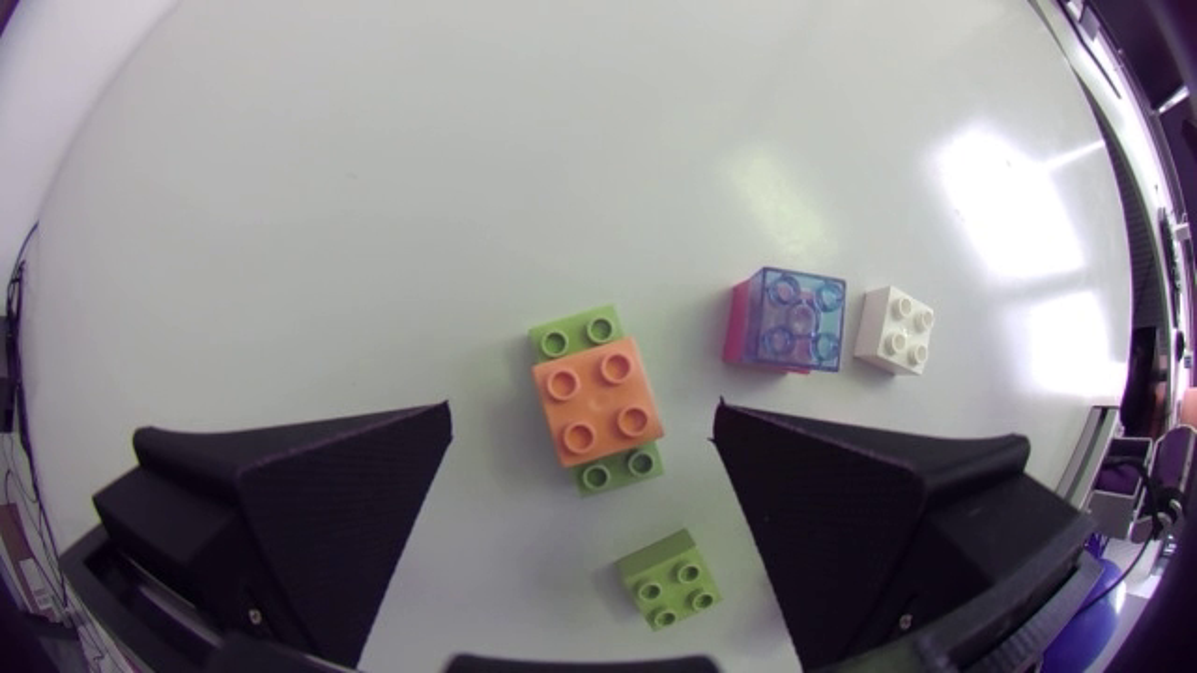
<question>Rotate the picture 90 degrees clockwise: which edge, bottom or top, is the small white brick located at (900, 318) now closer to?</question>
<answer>bottom</answer>
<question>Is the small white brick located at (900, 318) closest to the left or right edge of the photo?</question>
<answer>right</answer>
